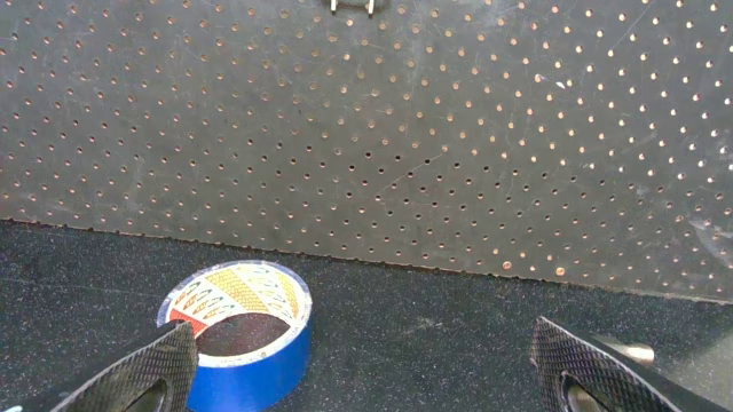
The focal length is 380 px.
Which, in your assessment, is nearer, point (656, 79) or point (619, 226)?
point (656, 79)

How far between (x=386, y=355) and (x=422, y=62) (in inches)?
8.92

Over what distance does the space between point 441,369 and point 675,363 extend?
0.616ft

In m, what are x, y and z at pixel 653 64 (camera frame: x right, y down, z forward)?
(0.228, -0.114, 0.293)

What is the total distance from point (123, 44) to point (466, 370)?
36.9cm

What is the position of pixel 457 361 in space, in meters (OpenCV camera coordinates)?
(0.068, 0.111, 0.273)

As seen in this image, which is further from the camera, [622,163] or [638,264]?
[638,264]

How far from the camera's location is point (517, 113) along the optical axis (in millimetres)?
309

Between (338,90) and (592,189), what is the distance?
0.237 meters

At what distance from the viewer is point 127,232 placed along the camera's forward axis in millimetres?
365

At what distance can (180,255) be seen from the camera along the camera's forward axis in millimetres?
346

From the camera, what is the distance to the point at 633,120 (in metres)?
0.308

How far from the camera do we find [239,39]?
297mm

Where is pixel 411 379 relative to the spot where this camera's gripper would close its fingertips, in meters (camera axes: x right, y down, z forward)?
(0.032, 0.086, 0.158)

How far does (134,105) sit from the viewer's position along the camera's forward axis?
12.60 inches

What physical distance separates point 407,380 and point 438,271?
0.126m

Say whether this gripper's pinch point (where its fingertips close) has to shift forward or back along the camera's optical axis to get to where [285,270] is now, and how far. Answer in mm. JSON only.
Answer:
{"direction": "forward", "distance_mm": 163}

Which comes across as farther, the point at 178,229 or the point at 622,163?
the point at 178,229

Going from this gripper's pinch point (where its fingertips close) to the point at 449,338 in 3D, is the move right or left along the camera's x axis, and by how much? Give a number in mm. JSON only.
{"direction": "right", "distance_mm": 66}

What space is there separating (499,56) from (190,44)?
0.810 feet

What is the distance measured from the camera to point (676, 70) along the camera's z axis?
0.294 m

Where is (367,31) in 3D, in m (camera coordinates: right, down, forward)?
(0.002, -0.139, 0.291)

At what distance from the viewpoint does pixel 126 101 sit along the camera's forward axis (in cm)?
31.9

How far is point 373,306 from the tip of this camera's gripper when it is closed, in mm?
219

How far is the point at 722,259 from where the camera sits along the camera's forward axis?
34.5 centimetres
